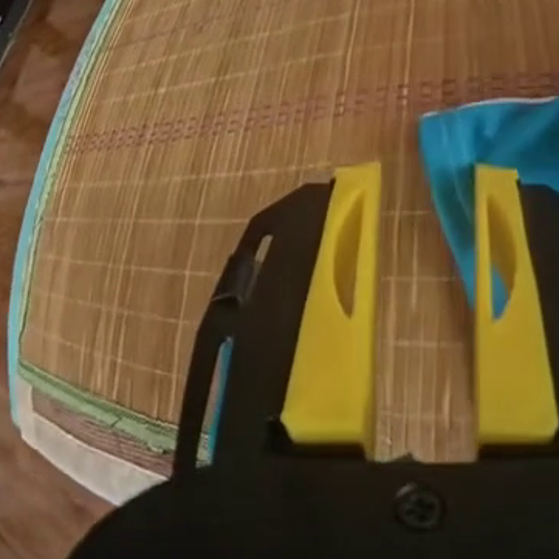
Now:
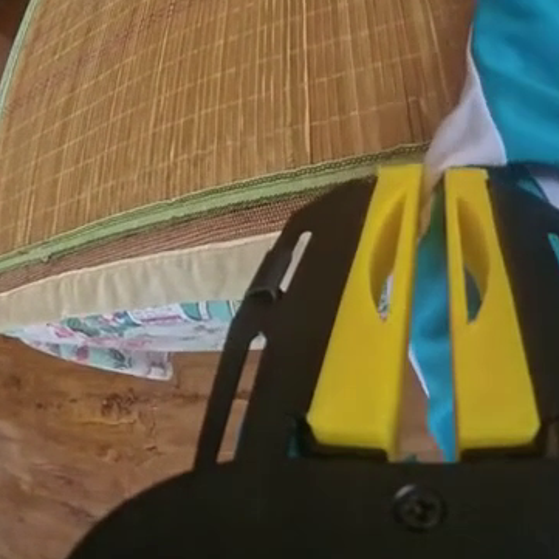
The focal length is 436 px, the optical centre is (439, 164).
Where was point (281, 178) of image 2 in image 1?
out of view
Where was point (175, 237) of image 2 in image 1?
hidden
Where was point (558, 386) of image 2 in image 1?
on the gripper
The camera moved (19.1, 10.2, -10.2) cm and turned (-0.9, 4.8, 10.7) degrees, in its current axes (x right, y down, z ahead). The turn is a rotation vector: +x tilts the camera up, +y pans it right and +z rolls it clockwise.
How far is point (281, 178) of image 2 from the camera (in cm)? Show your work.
Same point in image 1: out of view, so can't triangulate
Estimated depth: about 24.8 cm
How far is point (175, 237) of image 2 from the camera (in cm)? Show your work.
Same point in image 1: hidden, so can't triangulate
Estimated depth: about 24.9 cm
